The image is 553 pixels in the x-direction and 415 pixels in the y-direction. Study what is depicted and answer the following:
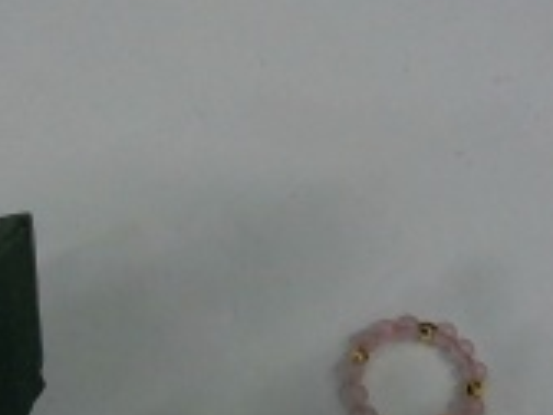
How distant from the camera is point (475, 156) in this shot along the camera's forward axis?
169 millimetres

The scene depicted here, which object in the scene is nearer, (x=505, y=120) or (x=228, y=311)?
(x=228, y=311)

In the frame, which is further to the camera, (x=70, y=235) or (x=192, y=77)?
(x=192, y=77)

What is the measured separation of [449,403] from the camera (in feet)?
0.448

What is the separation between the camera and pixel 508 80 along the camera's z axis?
0.600 ft

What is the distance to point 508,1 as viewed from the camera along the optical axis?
0.198 meters

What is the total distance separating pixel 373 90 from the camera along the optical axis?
0.176 meters

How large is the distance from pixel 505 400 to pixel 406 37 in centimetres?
9.5

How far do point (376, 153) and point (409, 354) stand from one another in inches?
1.90

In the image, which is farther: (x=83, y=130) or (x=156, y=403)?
(x=83, y=130)

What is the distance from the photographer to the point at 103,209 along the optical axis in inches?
5.90

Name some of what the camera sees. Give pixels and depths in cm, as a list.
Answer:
- pearl charm (413, 383): 13.8 cm

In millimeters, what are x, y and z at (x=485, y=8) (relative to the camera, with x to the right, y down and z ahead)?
(56, -53, 196)

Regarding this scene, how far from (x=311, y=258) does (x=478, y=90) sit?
6.6 cm

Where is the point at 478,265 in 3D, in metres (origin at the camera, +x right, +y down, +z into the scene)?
(0.043, 0.012, 0.154)

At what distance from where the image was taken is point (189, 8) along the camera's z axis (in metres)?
0.183

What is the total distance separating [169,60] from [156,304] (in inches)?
2.51

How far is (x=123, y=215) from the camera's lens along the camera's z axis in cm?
15.0
